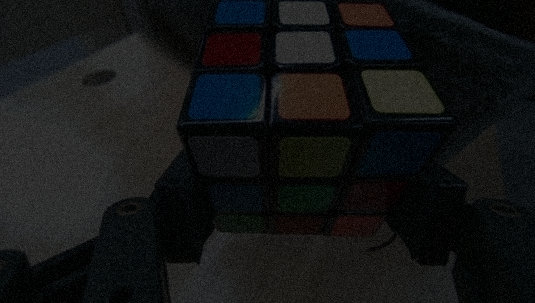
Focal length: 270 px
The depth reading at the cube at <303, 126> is 2.5 in.
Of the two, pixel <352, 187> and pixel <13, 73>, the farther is pixel <13, 73>.
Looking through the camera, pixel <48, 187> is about 10.2 in away.
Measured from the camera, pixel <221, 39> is 3.2 in away.
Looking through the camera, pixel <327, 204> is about 3.5 in away.
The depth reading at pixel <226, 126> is 2.5 in.
